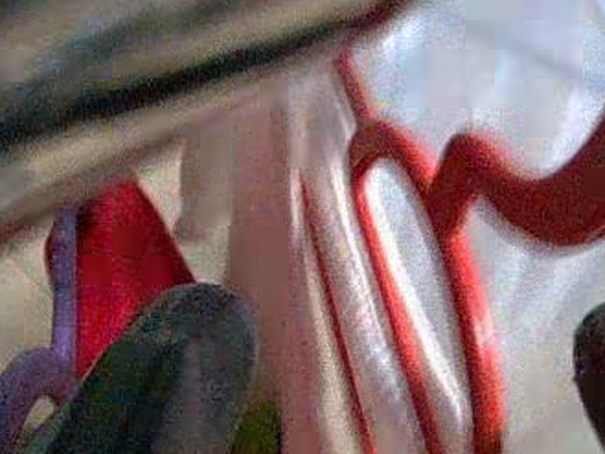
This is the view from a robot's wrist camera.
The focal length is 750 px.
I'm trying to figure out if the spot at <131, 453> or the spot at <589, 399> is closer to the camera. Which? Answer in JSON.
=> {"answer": "spot at <131, 453>"}
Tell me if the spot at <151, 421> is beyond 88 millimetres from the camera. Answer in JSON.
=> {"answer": false}
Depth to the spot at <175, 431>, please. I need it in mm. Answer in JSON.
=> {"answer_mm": 73}
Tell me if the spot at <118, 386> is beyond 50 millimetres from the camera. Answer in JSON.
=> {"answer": true}
